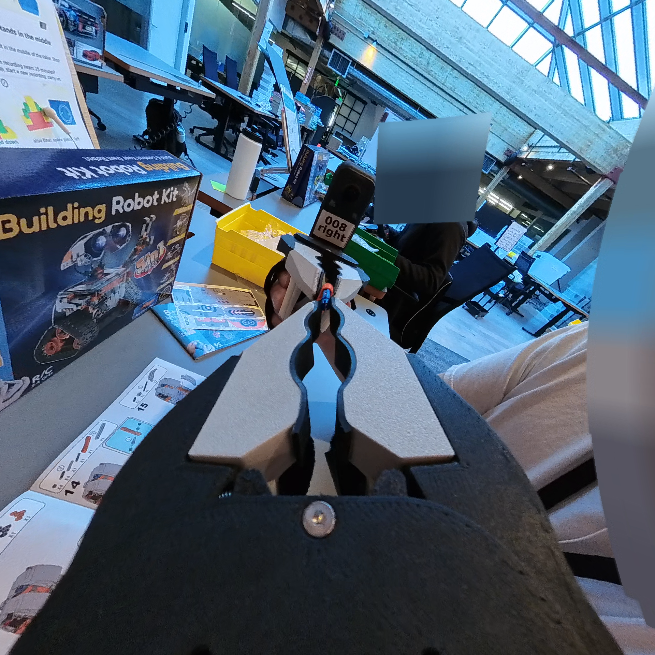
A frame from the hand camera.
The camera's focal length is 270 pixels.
- The booklet at (212, 319) closer than the dark blue kit box at (88, 248)?
= no
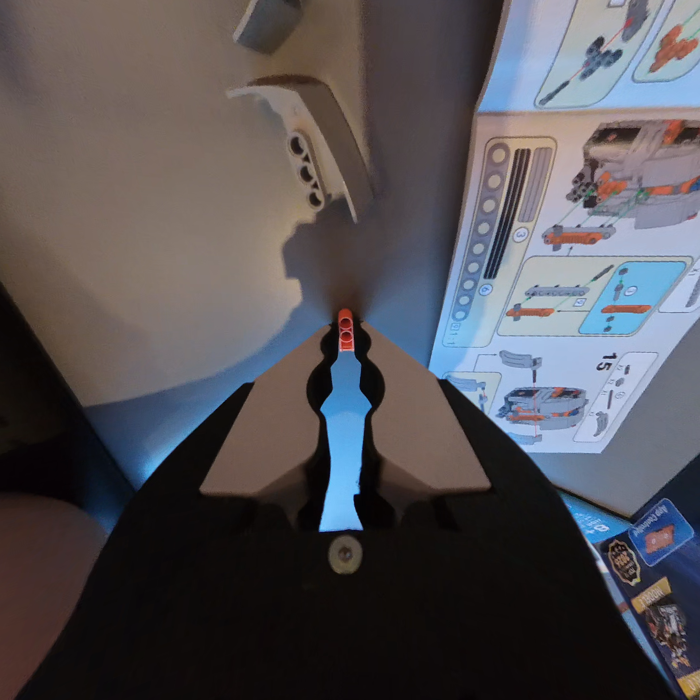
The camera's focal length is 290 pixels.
- Point (473, 302) closer than the curved grey panel at (322, 151)?
= no
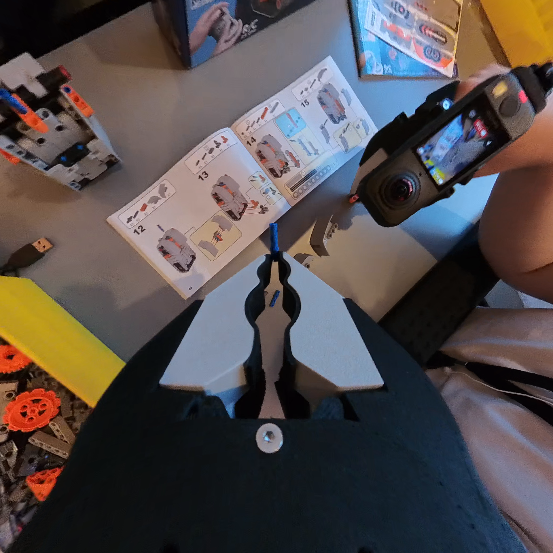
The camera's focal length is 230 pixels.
- The USB plug at (30, 253) closer than the yellow tray at (45, 335)?
= no
